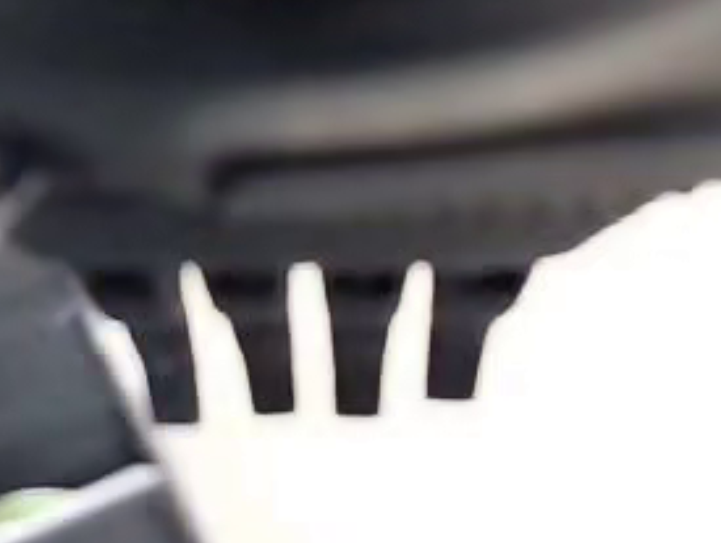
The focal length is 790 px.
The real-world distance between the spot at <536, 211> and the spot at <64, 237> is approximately 4 cm.
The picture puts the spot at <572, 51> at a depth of 5 cm.
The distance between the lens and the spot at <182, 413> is 12 cm.
